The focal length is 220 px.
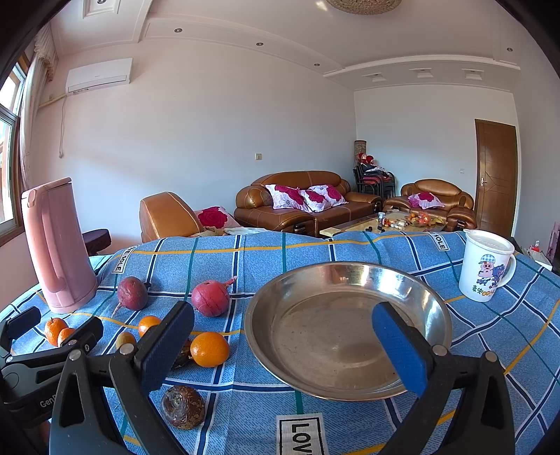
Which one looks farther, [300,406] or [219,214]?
[219,214]

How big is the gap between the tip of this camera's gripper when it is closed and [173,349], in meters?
0.072

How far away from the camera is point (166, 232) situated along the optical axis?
3.562 feet

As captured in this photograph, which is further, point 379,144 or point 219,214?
point 379,144

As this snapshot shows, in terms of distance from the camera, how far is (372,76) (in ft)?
9.507

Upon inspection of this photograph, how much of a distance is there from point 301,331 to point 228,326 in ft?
0.296

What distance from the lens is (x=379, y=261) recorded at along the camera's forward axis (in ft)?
1.072

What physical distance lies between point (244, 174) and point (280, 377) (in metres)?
2.800

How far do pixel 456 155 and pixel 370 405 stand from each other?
4.280 m

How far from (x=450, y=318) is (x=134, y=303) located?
0.406m

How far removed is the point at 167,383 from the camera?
0.157 meters

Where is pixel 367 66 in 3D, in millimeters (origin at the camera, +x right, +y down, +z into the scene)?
(1458, -2987, 2558)

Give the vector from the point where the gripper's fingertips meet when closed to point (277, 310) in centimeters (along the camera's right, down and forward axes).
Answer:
(-0.8, 5.2, 13.6)

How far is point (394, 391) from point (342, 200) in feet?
10.074

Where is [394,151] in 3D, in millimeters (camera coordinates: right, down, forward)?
(2217, -1786, 3589)

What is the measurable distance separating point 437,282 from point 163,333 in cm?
39.4

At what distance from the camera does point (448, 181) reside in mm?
2900

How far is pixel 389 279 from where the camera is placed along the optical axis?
0.937ft

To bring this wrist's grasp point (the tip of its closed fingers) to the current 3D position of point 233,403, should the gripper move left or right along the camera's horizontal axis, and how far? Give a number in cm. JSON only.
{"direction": "left", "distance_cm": 4.3}

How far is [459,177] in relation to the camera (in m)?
2.722

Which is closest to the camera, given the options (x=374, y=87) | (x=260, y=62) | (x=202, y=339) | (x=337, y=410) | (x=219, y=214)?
(x=337, y=410)

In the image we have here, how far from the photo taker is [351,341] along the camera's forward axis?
21.6cm

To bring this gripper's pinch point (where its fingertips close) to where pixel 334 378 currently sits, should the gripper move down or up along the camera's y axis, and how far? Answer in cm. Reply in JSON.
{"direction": "down", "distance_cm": 9.4}

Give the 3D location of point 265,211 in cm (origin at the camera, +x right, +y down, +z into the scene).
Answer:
(-18.1, -32.3, 231.7)

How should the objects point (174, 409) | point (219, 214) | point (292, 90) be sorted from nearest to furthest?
point (174, 409)
point (219, 214)
point (292, 90)

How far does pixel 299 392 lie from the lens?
15.7 centimetres

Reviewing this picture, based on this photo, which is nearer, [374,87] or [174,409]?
[174,409]
